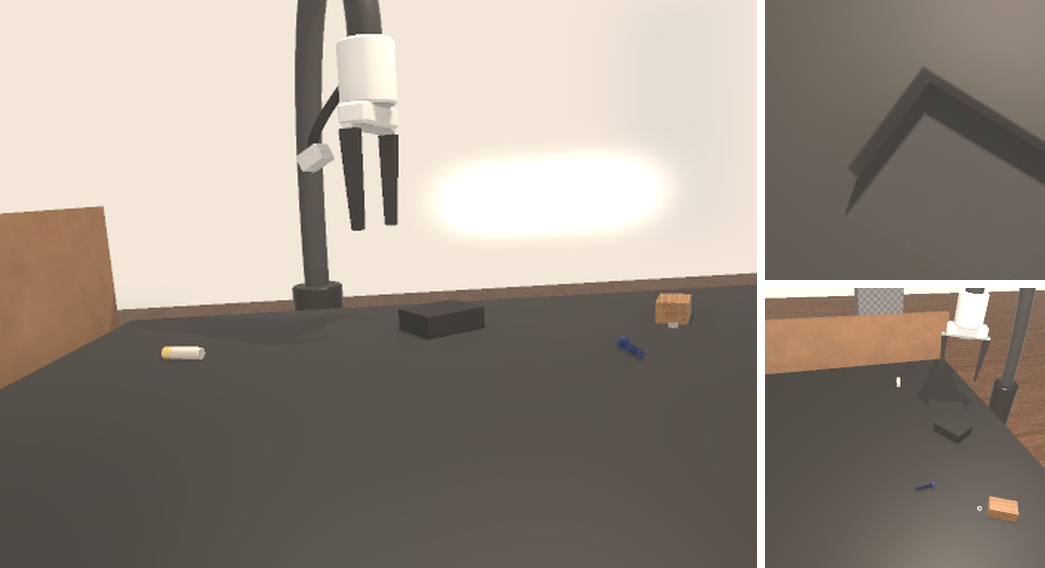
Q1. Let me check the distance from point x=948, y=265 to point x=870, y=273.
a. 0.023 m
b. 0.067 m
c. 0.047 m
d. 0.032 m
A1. b.

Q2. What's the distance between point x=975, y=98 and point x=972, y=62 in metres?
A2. 0.019 m

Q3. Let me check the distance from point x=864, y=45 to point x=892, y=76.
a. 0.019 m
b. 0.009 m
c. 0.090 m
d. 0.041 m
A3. a.

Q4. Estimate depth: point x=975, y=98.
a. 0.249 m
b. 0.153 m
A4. a.

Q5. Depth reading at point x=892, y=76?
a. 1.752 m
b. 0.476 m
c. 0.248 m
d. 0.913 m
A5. c.

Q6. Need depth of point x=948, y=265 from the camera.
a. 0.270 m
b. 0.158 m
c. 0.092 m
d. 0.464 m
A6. a.

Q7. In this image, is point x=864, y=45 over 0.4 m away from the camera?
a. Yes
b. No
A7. b.

